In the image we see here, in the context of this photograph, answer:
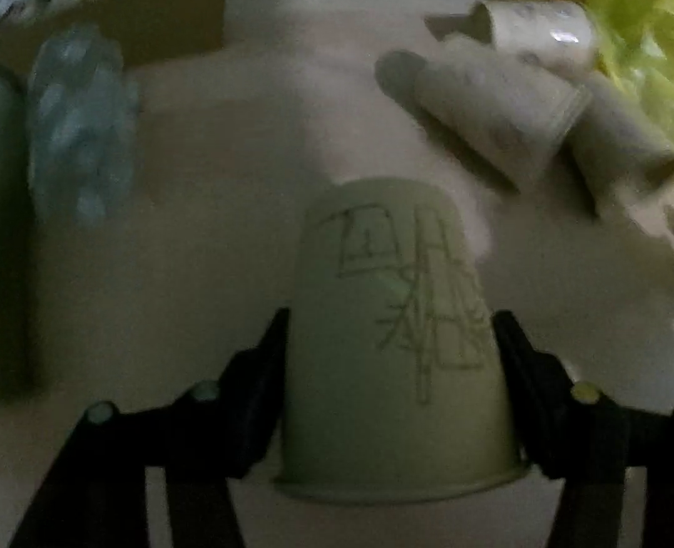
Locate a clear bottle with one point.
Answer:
(82, 131)

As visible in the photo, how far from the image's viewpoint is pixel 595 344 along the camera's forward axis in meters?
0.173

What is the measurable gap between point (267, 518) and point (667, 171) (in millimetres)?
292

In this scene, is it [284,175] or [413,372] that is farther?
[284,175]

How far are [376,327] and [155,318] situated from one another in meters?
0.122

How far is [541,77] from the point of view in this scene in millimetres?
152

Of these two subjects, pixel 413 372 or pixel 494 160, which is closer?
pixel 413 372

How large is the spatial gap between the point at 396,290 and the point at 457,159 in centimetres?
15.0

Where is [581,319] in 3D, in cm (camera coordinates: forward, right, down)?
(17.7, 13.0, 2.8)

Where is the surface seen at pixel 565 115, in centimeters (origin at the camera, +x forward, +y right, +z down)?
(14.3, 10.4, -7.1)

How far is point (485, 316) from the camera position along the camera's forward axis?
0.091 metres

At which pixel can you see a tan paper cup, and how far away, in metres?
(395, 351), 0.078 metres

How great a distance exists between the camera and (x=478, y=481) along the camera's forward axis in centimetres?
6.4

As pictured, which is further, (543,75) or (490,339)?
(543,75)

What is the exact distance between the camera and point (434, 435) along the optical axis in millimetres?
68

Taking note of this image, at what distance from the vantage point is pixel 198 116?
0.659ft

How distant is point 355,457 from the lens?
0.223 feet

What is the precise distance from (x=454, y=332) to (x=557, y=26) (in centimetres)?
23.7

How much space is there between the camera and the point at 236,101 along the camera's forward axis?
0.207m
